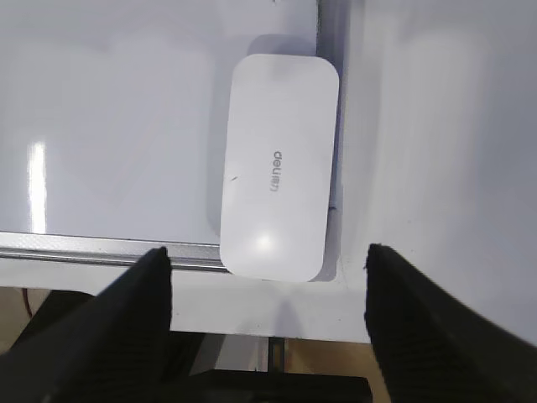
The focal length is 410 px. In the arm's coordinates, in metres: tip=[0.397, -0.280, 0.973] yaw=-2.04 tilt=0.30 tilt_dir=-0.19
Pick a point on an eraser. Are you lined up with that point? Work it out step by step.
Eraser: at (277, 159)
Spot straight below the gripper: (279, 202)
Gap right in the image ≈ -0.001 m
Gap up in the image ≈ 0.025 m
Image right, in the arm's axes = (cos(yaw), sin(yaw)) = (cos(-2.04), sin(-2.04)) = (-0.452, -0.892)
Image up, in the arm's axes = (-sin(yaw), cos(yaw)) = (0.892, -0.452)
Move = gap right × image right + gap up × image up = -0.001 × (-0.452, -0.892) + 0.025 × (0.892, -0.452) = (0.023, -0.010) m
New position = tip + move = (0.397, -0.280) + (0.023, -0.010) = (0.420, -0.290) m
Distance to move = √(0.023² + (-0.010)²) = 0.025 m
Lined up (within 0.02 m)? 0.025 ≥ 0.02, so no
